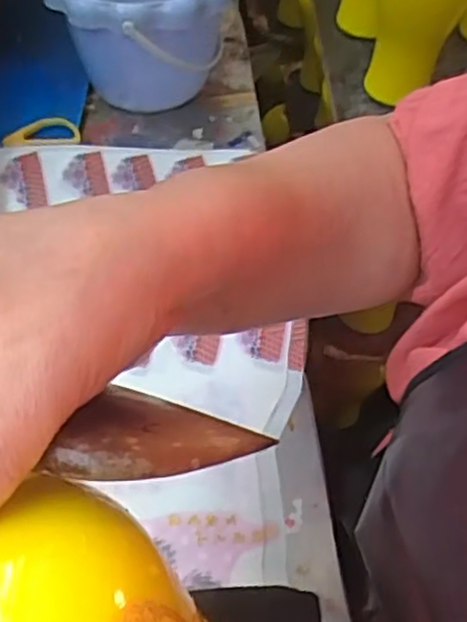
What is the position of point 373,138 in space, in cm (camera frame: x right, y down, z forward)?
(6.6, -8.2, 34.1)

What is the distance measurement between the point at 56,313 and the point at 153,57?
17.31 inches

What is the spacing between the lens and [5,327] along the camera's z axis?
17.5 centimetres

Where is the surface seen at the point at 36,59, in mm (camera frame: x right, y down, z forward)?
(-187, -239, 671)

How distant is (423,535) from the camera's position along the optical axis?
0.881 ft

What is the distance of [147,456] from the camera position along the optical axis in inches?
6.99

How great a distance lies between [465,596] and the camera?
244 millimetres

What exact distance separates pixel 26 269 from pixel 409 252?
21.8cm

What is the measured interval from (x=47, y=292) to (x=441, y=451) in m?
0.162

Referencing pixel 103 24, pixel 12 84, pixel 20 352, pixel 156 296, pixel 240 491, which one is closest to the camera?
pixel 20 352

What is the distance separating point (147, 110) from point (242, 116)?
0.282 feet

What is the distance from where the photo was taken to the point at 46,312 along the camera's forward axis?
17.6 centimetres

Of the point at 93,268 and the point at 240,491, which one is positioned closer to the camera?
the point at 93,268

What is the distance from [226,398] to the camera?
453 millimetres

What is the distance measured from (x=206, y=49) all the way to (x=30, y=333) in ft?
1.563

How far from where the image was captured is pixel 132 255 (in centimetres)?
19.3

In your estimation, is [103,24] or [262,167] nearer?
[262,167]

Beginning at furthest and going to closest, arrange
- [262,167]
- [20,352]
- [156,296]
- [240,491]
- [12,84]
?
[12,84] → [240,491] → [262,167] → [156,296] → [20,352]

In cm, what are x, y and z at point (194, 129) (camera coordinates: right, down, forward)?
(-3.5, -16.0, 62.5)

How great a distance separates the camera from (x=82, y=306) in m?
0.179

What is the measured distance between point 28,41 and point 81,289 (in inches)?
22.43

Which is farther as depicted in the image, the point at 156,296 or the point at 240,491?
the point at 240,491

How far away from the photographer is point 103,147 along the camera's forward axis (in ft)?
1.935
